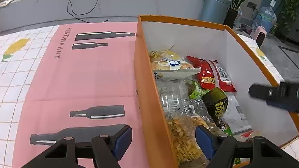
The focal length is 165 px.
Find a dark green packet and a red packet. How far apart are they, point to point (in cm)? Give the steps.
Dark green packet: pixel (217, 104), depth ≈ 25.8 cm
Red packet: pixel (213, 74), depth ≈ 33.3 cm
Offset in the image plane ≈ 5.8 cm
Depth offset = 33.3 − 25.8 = 7.5 cm
Straight-line distance = √(offset in the image plane² + depth offset²) = √(5.8² + 7.5²) = 9.5 cm
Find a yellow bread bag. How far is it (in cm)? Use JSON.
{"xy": [170, 63], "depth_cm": 30.7}
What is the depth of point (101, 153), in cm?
7.5
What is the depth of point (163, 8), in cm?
139.5
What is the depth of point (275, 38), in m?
2.03
